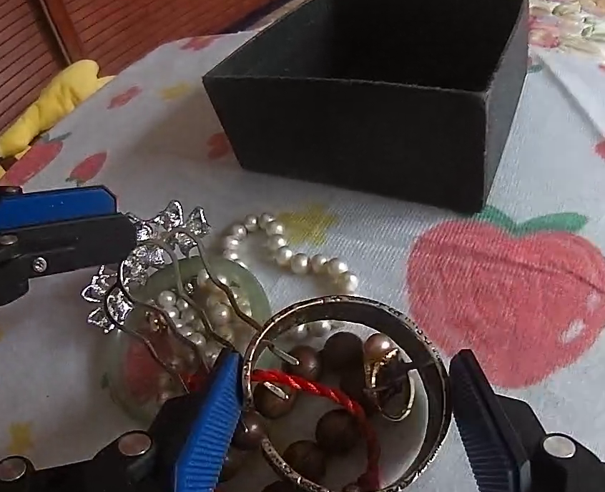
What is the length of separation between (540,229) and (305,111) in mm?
106

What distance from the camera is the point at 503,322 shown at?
13.6 cm

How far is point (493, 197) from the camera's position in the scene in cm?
17.4

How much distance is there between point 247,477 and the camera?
0.124 m

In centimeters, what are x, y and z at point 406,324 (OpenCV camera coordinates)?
(3.0, 2.3, 12.4)

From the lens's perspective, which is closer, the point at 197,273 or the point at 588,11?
the point at 197,273

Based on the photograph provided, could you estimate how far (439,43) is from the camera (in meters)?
0.236

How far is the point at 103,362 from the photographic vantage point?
0.170 meters

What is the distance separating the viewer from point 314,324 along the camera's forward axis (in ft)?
0.484

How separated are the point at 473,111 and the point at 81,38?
940 mm

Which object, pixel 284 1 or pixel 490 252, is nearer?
pixel 490 252

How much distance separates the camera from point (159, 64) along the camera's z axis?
15.50 inches

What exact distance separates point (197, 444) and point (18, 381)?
0.151m

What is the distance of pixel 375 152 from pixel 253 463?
0.406 ft

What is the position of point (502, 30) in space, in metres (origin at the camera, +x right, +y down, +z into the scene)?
(0.108, -0.121, 0.206)

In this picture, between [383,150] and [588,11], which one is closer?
[383,150]

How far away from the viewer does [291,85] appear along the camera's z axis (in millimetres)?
167

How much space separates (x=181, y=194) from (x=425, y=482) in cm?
18.3

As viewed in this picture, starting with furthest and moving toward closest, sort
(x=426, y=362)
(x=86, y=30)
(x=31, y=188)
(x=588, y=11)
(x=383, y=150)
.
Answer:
(x=588, y=11) → (x=86, y=30) → (x=31, y=188) → (x=383, y=150) → (x=426, y=362)

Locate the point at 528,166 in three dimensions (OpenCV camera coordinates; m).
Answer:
(0.103, -0.037, 0.180)

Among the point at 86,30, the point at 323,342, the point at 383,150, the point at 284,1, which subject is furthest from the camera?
the point at 284,1

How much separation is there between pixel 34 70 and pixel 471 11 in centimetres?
89.1

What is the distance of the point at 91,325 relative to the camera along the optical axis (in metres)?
0.185
